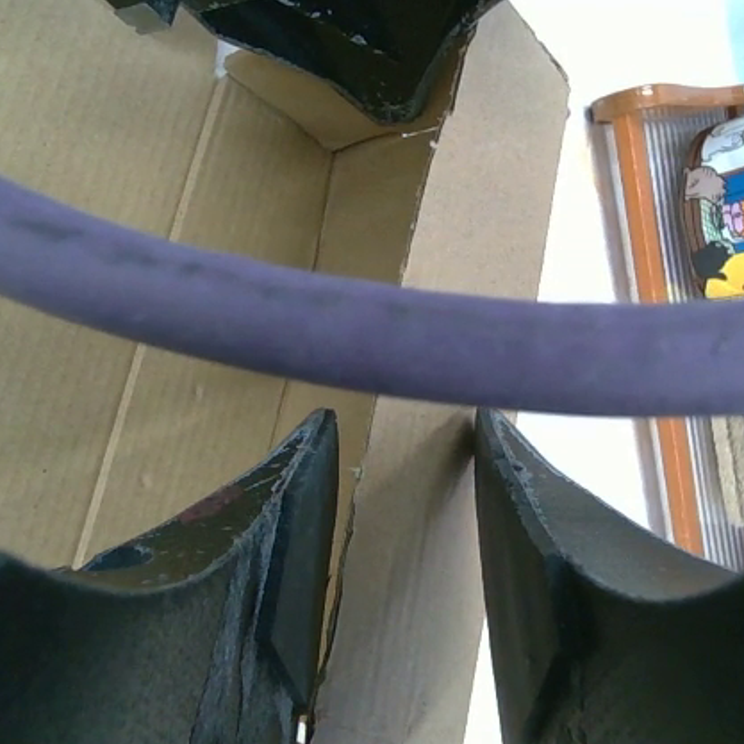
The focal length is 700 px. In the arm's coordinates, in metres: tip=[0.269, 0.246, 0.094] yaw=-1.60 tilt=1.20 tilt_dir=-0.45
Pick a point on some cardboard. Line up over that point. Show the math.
Cardboard: at (22, 432)
Spot straight below the gripper: (406, 425)
Gap right in the picture ~ -0.049 m
Gap up in the picture ~ -0.002 m
Picture right, in the arm's axes = (cos(yaw), sin(yaw)) = (cos(-1.60), sin(-1.60)) = (-0.029, -1.000)
Picture up, in the arm's axes = (-sin(yaw), cos(yaw)) = (1.000, -0.029)
Move = gap right * picture right + gap up * picture up = -0.049 * (-0.029, -1.000) + (-0.002) * (1.000, -0.029) = (-0.001, 0.049) m
Goal = tip + move = (0.269, 0.246) + (-0.001, 0.049) = (0.268, 0.295) m
Length of the move = sqrt((-0.001)**2 + 0.049**2) = 0.049 m
Lined up already (within 0.02 m)? 0.049 >= 0.02, so no
